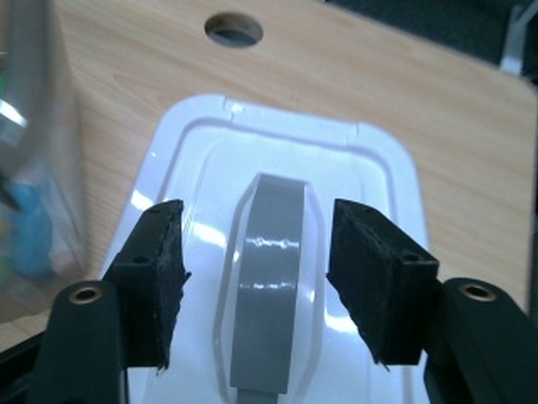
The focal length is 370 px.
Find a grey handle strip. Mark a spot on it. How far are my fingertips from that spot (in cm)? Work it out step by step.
Where the fingertips would meet: pixel (255, 223), depth ≈ 11.2 cm
Grey handle strip: pixel (271, 285), depth ≈ 14.9 cm
Ahead = object depth - fingertip depth = 14.9 - 11.2 = 3.7 cm
Right of the fingertips ≈ 1.0 cm
Down from the fingertips ≈ 2.7 cm
Straight-line distance = √(ahead² + right² + down²) = √(3.7² + 1.0² + 2.7²) = 4.7 cm
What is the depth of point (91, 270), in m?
0.19
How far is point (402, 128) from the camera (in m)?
0.27
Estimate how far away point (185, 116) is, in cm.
24.0
